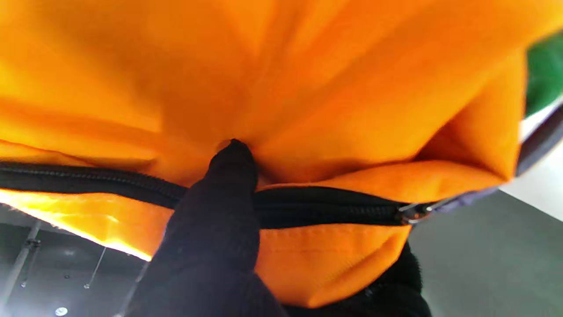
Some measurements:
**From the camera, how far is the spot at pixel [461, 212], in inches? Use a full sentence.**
Seen from the camera, the spot at pixel [461, 212] lies at a depth of 18.5 inches.

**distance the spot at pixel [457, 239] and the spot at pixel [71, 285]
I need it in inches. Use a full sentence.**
The spot at pixel [457, 239] and the spot at pixel [71, 285] are 134.9 inches apart.

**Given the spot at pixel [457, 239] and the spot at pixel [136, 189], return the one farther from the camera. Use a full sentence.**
Ranking the spot at pixel [457, 239] and the spot at pixel [136, 189] by depth, the farther comes out as the spot at pixel [457, 239].

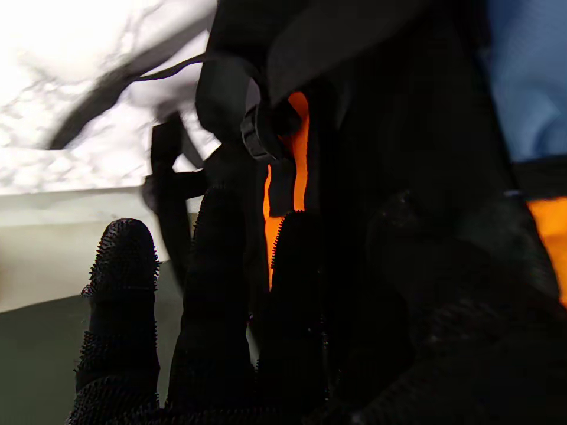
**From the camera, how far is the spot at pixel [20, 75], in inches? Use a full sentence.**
Seen from the camera, the spot at pixel [20, 75] lies at a depth of 7.3 inches.

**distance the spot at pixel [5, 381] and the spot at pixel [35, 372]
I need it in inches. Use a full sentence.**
The spot at pixel [5, 381] and the spot at pixel [35, 372] are 1.5 inches apart.

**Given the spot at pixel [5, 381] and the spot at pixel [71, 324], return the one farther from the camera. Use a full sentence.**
Ranking the spot at pixel [5, 381] and the spot at pixel [71, 324] by depth, the farther comes out as the spot at pixel [71, 324].

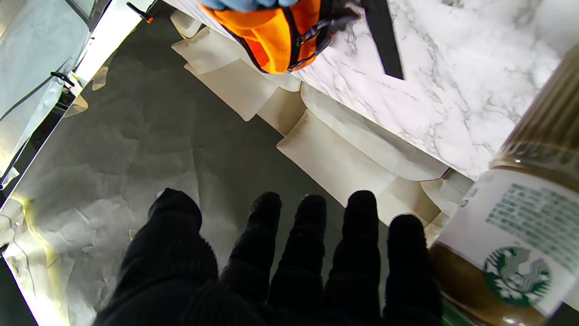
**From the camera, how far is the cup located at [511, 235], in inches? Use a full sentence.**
Seen from the camera, the cup located at [511, 235] lies at a depth of 3.8 inches.

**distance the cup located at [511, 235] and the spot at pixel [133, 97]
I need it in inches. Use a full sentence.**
The cup located at [511, 235] and the spot at pixel [133, 97] are 40.7 inches apart.

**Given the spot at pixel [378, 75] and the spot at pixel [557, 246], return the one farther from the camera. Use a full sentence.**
Ranking the spot at pixel [378, 75] and the spot at pixel [557, 246] by depth, the farther comes out as the spot at pixel [378, 75].

